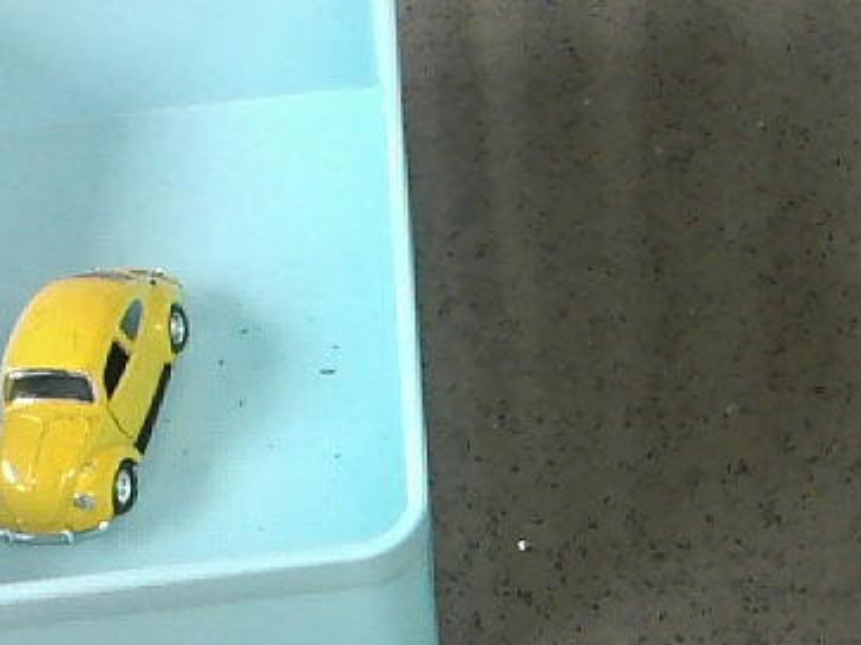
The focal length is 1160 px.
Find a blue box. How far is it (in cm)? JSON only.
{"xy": [17, 107], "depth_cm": 49.5}
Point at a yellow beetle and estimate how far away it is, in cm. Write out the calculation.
Position in the image: (91, 352)
Edges: (33, 539), (121, 268)
Span in pixels = sqrt((121 - 33)^2 + (539 - 268)^2) = 285 px
Actual span: about 9.6 cm
Depth = focal length * actual span / span in pixels = 1160 * 9.6 / 285 = 39.1 cm
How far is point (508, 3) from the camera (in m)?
0.542
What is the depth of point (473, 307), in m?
0.427
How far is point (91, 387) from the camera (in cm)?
36.6
